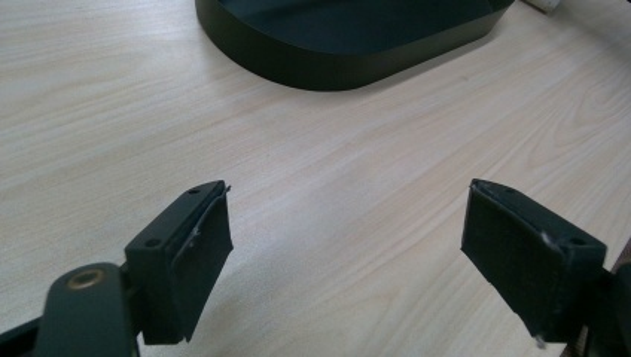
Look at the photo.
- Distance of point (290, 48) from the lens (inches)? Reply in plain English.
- Its depth is about 6.9 inches.
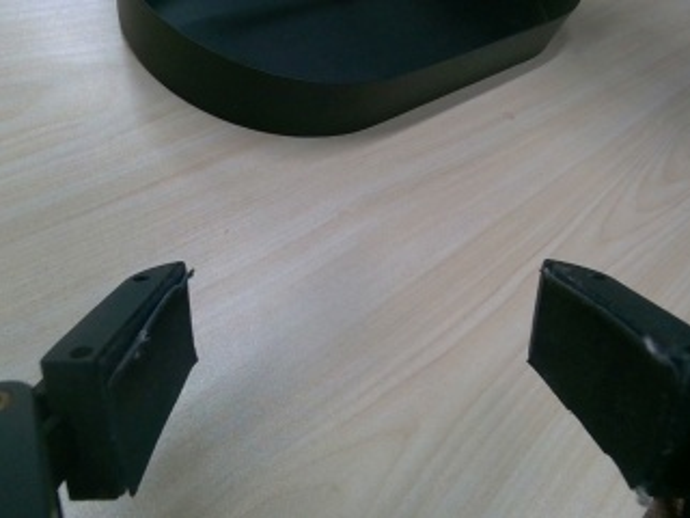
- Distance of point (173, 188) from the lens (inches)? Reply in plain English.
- Its depth is about 6.7 inches.
